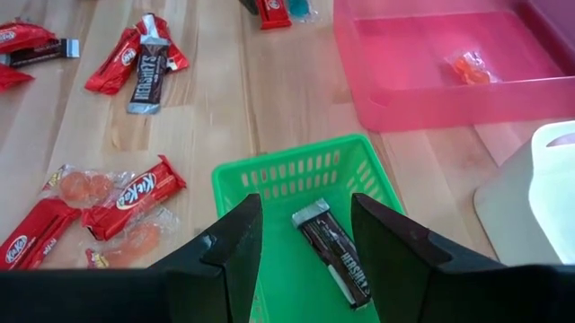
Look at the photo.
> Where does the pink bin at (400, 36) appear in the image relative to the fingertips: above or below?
above
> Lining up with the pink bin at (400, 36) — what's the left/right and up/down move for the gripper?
12.5 centimetres right; 7.2 centimetres up
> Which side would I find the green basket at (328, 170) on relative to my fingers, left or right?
right
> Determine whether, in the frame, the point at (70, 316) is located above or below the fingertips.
below
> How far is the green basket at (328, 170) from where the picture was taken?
23.0 centimetres
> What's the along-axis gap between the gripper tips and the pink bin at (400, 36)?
28.3 centimetres
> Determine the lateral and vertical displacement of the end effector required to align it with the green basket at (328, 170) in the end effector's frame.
2.2 centimetres right; 3.2 centimetres down
